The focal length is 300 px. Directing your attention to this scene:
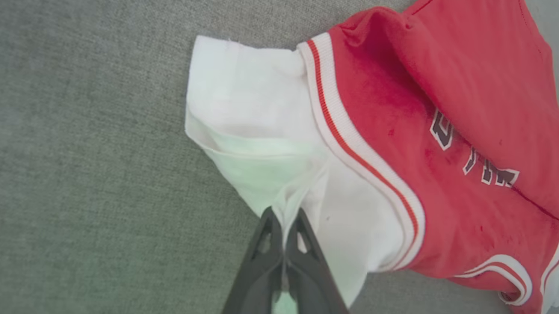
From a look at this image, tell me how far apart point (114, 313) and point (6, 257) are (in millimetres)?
45

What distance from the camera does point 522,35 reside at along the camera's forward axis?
0.231 metres

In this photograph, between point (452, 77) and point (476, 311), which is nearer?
point (452, 77)

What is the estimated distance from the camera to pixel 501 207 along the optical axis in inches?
7.81

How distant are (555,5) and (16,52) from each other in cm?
43.5

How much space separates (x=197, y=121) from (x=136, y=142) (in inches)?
0.98

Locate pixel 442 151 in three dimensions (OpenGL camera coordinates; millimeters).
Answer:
(96, 3, -171)

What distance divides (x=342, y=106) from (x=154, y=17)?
0.088 metres

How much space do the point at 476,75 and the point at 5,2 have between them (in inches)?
9.15

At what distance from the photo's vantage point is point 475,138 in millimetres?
170

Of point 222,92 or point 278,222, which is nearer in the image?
point 278,222

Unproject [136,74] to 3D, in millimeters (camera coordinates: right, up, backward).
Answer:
(-56, 32, -118)

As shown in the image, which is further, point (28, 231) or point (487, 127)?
point (487, 127)

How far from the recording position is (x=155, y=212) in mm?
123

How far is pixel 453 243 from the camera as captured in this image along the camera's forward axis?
0.505ft

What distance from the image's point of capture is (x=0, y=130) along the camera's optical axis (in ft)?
0.333

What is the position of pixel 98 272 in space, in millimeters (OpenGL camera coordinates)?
(-72, -46, -117)

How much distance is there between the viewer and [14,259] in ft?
0.346

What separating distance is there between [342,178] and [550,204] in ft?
0.740

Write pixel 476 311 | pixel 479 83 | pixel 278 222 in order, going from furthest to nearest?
pixel 476 311, pixel 479 83, pixel 278 222

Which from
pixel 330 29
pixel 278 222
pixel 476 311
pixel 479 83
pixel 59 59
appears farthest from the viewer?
pixel 476 311

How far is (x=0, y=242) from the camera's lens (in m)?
0.103

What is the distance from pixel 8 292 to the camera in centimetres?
10.6
